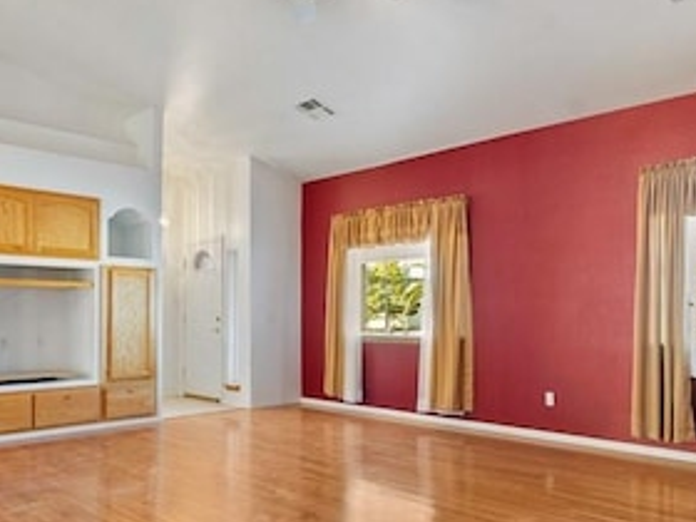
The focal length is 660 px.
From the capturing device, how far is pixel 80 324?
657 centimetres

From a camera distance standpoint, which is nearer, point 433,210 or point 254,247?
point 433,210

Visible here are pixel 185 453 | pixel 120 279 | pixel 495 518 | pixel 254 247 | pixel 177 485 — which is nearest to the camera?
pixel 495 518

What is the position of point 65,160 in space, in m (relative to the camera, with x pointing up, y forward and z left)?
(0.89, 6.38, 2.57)

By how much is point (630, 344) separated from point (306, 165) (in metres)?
4.28

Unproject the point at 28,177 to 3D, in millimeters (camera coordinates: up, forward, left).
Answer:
(704, 6146, 2806)

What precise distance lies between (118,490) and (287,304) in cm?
411

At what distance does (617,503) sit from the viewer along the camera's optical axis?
367 centimetres

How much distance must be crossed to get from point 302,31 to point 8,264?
11.2ft

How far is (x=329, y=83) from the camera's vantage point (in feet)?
19.2

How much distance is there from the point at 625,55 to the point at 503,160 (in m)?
1.69

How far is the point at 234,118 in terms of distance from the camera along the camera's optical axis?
696 cm

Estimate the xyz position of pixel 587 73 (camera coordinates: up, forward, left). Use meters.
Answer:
(1.37, 4.87, -1.80)

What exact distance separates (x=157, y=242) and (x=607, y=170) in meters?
4.41

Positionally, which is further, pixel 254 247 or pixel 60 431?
pixel 254 247

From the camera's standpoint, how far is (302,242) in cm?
829

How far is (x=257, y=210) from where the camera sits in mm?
7893

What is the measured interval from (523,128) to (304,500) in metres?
3.80

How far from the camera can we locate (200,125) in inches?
289

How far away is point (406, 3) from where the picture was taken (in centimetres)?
461

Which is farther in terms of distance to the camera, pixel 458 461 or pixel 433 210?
pixel 433 210

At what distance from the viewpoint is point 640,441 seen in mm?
4836

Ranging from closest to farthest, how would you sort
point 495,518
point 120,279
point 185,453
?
point 495,518
point 185,453
point 120,279
